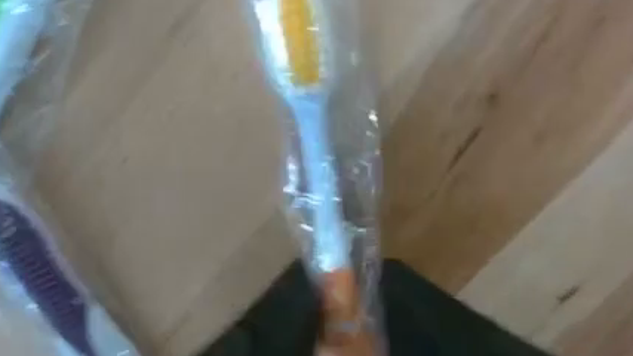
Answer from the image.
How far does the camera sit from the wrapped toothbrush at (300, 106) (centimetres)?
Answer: Maybe 8.5 cm.
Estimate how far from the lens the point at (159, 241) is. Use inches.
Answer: Its depth is about 3.8 in.
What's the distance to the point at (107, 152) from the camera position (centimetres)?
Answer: That's 9.2 cm.
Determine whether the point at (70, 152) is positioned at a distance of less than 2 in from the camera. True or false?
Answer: False.
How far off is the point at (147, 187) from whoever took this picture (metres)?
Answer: It's 0.094 m away.
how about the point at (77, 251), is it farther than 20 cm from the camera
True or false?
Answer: False.
